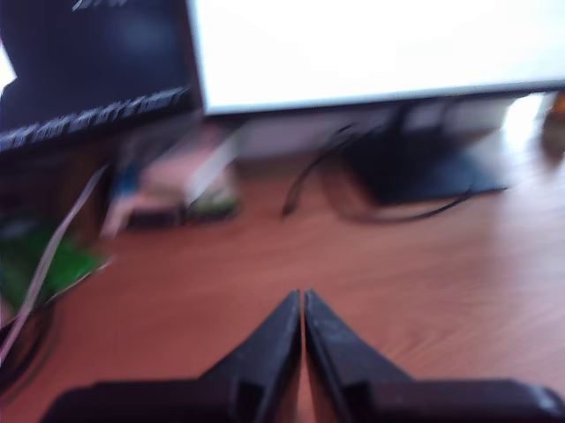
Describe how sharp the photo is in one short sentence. The photo is blurry, with most of the scene out of focus.
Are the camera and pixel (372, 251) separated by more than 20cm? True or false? True
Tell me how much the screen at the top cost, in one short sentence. I can't tell the screen's price from a photo.
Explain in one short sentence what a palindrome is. A palindrome is a word or phrase that reads the same forwards and backwards.
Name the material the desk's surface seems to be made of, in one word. Wood
